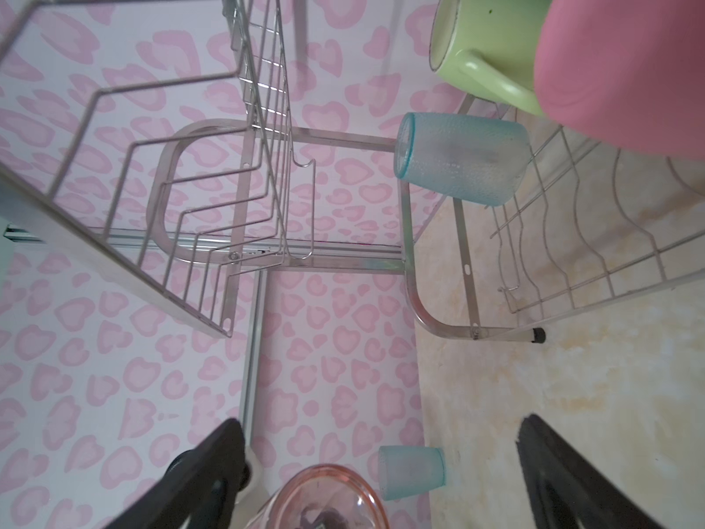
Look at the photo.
Which is nearer to us in this shot, the spot at (511, 314) or the spot at (358, 359)?
Options: the spot at (511, 314) | the spot at (358, 359)
the spot at (511, 314)
how far is the spot at (577, 117) from the spot at (406, 155) in real life
Options: 0.17 meters | 0.10 meters | 0.05 meters
0.17 meters
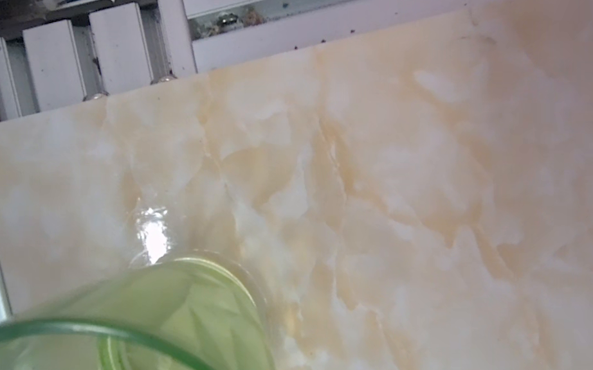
how far is the spot at (435, 92) from the spot at (263, 284) in real life
Options: 0.09 meters | 0.13 meters
0.09 meters
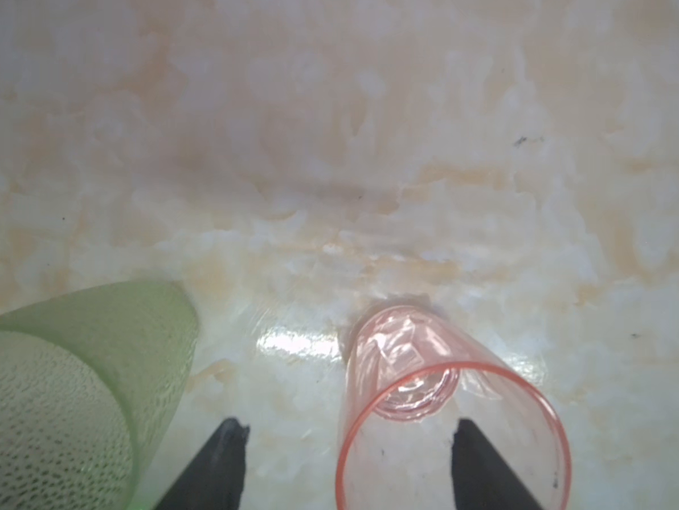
how far is the spot at (42, 225) from the spot at (495, 11) in real life
Options: 0.55 meters | 0.26 meters | 0.13 meters | 1.15 meters
0.26 meters
